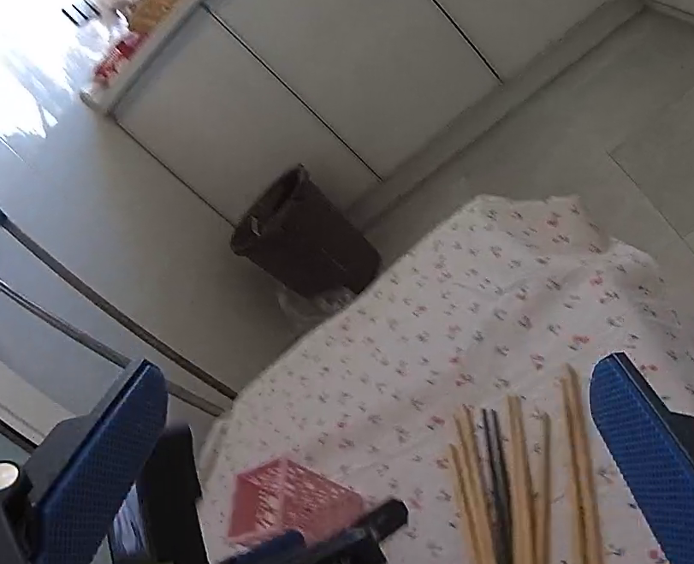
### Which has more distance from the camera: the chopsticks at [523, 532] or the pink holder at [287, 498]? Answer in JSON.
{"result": "pink holder"}

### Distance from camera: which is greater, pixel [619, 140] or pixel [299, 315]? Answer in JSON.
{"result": "pixel [299, 315]"}

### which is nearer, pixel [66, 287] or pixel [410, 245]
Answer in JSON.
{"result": "pixel [66, 287]"}

